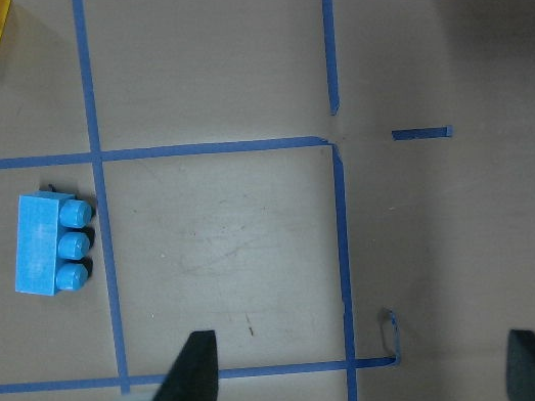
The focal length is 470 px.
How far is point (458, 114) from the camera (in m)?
0.48
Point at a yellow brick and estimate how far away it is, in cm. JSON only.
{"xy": [4, 1], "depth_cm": 44.6}
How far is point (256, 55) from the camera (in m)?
0.47
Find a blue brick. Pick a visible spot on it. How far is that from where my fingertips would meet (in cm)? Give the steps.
Where the fingertips would meet: at (365, 337), depth ≈ 16.0 cm
Blue brick: at (50, 241), depth ≈ 45.0 cm
Ahead = object depth - fingertip depth = 45.0 - 16.0 = 29.0 cm
Right of the fingertips ≈ -27.7 cm
Down from the fingertips ≈ 1.3 cm
Total distance = sqrt(ahead^2 + right^2 + down^2) = sqrt(29.0^2 + (-27.7)^2 + 1.3^2) = 40.1 cm
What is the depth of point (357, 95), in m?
0.47
